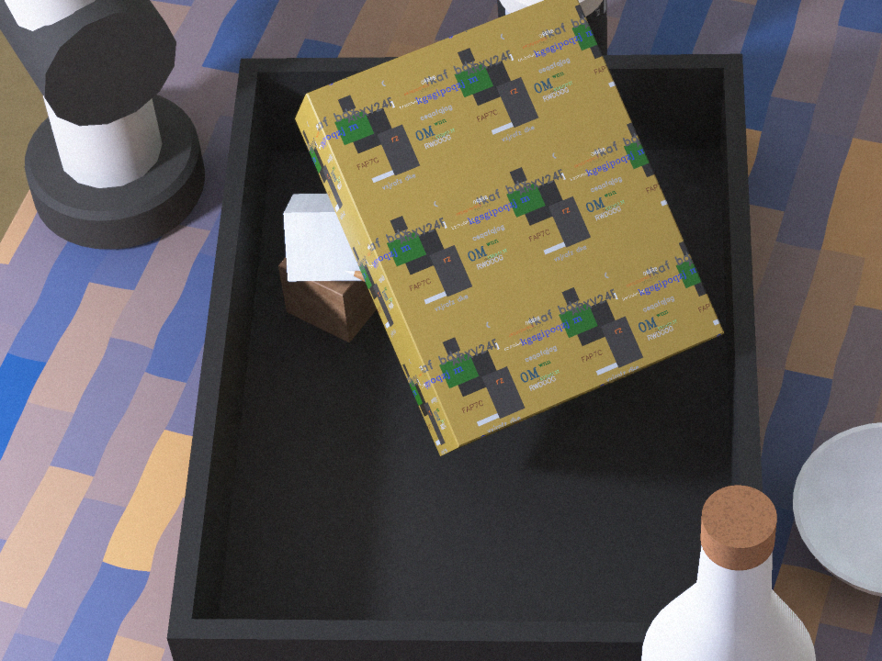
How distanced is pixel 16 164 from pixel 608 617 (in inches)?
48.61

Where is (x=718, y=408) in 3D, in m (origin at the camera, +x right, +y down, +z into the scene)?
(0.157, 0.044, 1.364)

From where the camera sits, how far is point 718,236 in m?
1.439

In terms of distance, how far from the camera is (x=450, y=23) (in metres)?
1.564

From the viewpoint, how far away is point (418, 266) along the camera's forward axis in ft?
4.141

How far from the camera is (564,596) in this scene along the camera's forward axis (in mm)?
1295

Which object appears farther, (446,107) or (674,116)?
(674,116)

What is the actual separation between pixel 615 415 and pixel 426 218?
180 mm

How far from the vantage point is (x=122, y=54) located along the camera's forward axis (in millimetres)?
1353

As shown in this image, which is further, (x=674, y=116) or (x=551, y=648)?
(x=674, y=116)

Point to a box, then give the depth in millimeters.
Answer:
[505,220], 1272 millimeters

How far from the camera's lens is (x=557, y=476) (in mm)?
1342

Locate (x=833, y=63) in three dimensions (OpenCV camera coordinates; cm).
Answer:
(24.8, -16.8, 152.3)

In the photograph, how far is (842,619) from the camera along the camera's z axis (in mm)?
1280

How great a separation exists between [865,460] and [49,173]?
1.692ft

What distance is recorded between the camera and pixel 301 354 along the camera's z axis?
1404mm

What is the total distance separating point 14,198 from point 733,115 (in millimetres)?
1105

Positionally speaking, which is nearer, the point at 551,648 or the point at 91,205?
the point at 551,648
